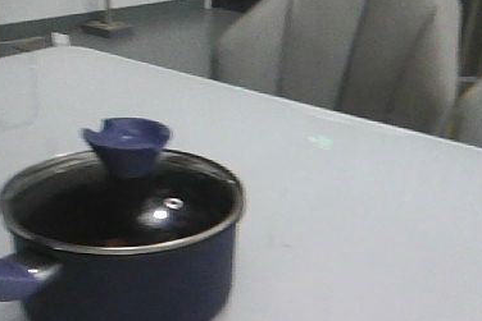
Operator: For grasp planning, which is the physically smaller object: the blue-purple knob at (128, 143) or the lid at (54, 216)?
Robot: the blue-purple knob
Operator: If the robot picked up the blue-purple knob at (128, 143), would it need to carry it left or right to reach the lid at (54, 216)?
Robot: left
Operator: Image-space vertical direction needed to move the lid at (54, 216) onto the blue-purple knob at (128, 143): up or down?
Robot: up
